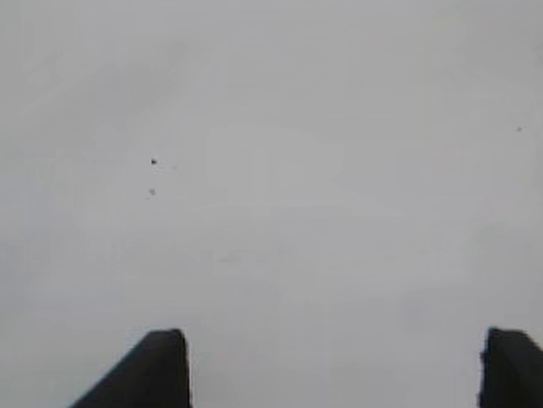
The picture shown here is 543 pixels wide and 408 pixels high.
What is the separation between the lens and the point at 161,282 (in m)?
0.387

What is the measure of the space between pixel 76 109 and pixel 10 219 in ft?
0.246

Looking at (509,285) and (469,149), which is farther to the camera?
(469,149)

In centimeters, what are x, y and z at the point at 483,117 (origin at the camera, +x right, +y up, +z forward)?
(11.6, 4.7, 43.7)

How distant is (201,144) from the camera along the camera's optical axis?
0.436m

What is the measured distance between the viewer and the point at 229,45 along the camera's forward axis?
0.479 metres

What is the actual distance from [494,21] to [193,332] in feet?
0.859

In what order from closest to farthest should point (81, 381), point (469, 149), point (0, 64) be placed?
point (81, 381) < point (469, 149) < point (0, 64)

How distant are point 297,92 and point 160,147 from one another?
0.082 m

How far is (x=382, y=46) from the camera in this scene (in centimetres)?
47.3

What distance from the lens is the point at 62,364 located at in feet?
1.201

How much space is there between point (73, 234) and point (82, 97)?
0.301ft

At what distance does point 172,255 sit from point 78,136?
94 millimetres

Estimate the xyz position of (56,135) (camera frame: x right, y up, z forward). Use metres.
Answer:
(-0.114, 0.036, 0.444)

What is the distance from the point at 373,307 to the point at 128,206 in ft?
0.437

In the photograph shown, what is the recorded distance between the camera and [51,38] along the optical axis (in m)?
0.488

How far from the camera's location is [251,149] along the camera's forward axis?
432mm

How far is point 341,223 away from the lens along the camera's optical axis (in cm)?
40.0

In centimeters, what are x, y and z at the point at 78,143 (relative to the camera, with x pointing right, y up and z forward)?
(-10.1, 3.2, 44.0)

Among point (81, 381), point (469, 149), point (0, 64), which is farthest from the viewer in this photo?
point (0, 64)

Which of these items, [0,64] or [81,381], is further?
[0,64]

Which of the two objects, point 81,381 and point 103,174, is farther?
point 103,174

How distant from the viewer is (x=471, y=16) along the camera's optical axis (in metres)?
0.485
